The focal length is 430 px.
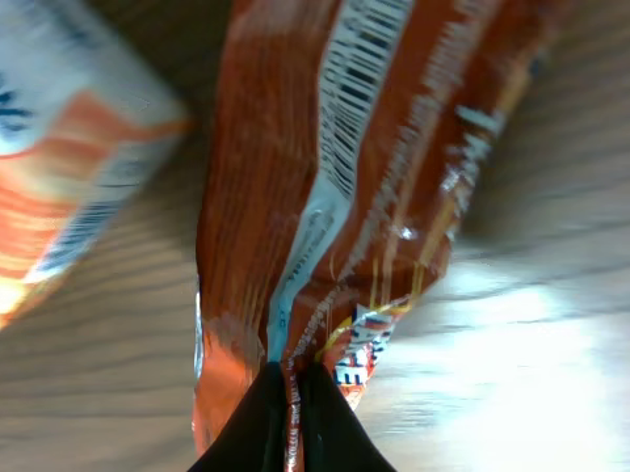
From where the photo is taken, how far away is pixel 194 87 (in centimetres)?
8.7

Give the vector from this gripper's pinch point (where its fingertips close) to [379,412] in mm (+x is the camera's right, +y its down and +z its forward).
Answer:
(23, 12, 17)

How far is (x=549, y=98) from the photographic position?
2.96 inches

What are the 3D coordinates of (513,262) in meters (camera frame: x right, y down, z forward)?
(0.040, 0.005, 0.088)

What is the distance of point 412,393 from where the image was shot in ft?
0.35

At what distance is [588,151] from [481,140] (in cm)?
1.9

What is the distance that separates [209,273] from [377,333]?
0.127 ft

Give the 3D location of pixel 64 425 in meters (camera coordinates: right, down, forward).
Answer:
(-0.090, 0.068, 0.147)

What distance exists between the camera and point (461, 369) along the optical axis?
101 millimetres

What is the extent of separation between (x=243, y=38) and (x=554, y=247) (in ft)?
0.23

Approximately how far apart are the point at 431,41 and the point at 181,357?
0.10m

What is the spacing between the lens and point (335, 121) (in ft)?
0.24

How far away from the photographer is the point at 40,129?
2.59 inches

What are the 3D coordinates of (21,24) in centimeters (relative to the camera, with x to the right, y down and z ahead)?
(-4.6, -3.3, 6.3)

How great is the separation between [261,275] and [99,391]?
0.291 feet

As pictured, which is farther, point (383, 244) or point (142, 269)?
point (142, 269)

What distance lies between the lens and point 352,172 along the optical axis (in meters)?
0.08

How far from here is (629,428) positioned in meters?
0.10

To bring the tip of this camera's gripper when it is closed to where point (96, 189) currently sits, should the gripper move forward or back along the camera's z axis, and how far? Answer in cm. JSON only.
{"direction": "back", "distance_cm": 2.0}

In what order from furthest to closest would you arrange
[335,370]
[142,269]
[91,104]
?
[142,269] > [335,370] > [91,104]

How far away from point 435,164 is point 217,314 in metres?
0.06

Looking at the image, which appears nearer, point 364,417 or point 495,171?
point 495,171

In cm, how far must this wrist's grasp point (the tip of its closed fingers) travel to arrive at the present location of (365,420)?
3.2

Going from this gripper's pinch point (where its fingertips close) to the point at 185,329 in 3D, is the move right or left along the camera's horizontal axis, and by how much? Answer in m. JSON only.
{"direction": "left", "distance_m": 0.029}

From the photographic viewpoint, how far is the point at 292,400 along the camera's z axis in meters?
0.08

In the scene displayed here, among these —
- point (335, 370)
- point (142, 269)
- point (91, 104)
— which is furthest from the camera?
point (142, 269)
